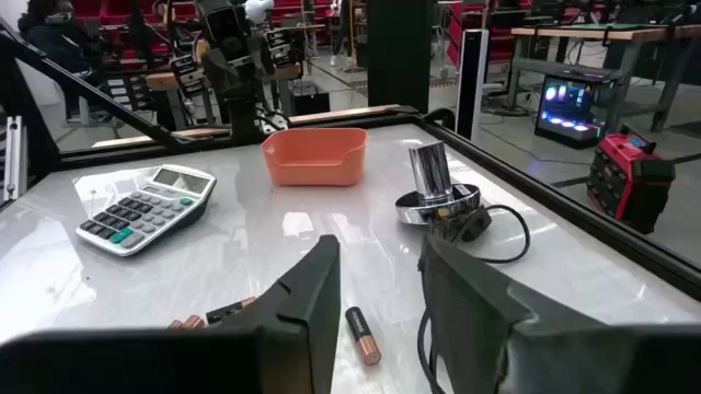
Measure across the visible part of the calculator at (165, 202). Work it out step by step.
Real span ≈ 15.6 cm
Edges: (103, 248), (205, 173)
Span in pixels = √((205 - 103)² + (248 - 173)²) = 127 px
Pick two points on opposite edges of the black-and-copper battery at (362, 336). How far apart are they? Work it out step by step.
Real span ≈ 4.8 cm
Edges: (349, 308), (375, 364)
Span in pixels = √((375 - 349)² + (364 - 308)²) = 62 px
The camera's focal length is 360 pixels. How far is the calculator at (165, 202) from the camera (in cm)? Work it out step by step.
Distance from the camera = focal length × real span / span in pixels = 360 × 15.6 / 127 = 44.2 cm
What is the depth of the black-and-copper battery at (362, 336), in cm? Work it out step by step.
Distance from the camera = focal length × real span / span in pixels = 360 × 4.8 / 62 = 27.9 cm
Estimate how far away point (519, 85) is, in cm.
389.4
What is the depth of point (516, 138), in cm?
314.5
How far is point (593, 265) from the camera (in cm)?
34.9
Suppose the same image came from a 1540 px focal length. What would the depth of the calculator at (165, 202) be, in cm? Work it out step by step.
Distance from the camera = focal length × real span / span in pixels = 1540 × 15.6 / 127 = 189.2 cm
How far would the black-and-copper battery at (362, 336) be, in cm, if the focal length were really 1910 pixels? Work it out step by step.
Distance from the camera = focal length × real span / span in pixels = 1910 × 4.8 / 62 = 147.9 cm
